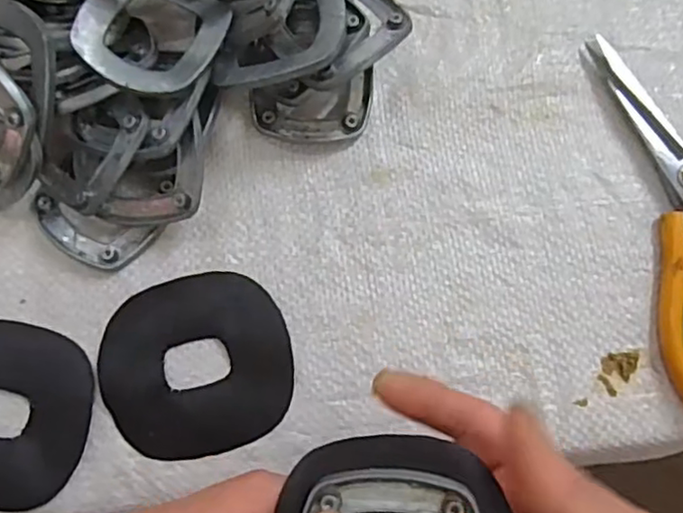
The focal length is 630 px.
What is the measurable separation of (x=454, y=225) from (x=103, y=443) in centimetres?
18.2

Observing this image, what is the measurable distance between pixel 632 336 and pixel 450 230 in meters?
0.091

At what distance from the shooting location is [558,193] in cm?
29.7

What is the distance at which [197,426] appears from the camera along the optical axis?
0.271 meters

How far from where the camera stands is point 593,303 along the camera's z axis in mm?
288

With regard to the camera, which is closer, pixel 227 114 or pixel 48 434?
pixel 48 434

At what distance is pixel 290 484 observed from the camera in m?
0.209

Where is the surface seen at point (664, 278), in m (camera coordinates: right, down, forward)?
(0.141, 0.010, 0.283)

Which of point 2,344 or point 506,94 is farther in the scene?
point 506,94

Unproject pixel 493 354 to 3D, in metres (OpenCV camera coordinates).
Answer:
(0.066, 0.043, 0.282)

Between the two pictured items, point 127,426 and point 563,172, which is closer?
point 127,426

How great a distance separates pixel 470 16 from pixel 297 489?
0.763ft

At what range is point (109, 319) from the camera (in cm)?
27.9

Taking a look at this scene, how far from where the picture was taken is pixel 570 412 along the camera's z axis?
27.9 cm

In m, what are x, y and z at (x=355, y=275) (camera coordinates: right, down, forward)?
(0.006, 0.008, 0.288)

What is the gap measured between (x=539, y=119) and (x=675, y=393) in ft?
0.442

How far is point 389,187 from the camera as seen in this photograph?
0.295 metres

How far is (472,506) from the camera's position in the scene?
0.202 m

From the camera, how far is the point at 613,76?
30.4 cm

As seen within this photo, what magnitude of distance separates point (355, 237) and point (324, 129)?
0.169ft

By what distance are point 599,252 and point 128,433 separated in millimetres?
223
